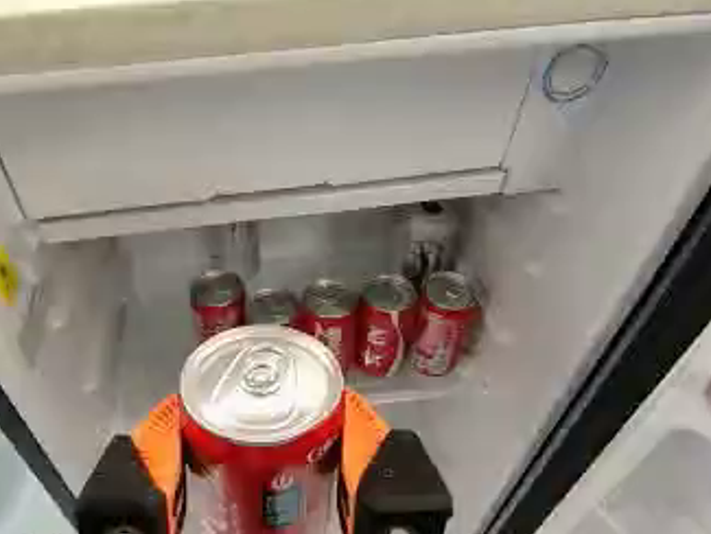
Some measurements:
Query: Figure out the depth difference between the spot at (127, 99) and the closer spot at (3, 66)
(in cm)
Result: About 9 cm.
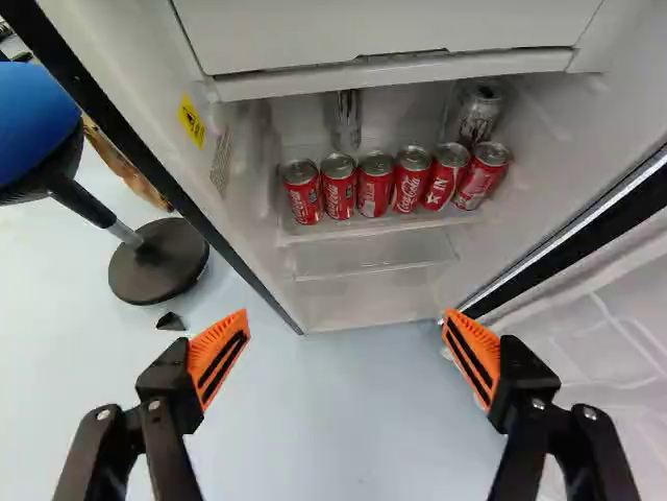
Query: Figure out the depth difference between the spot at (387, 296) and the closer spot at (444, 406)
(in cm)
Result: About 14 cm.
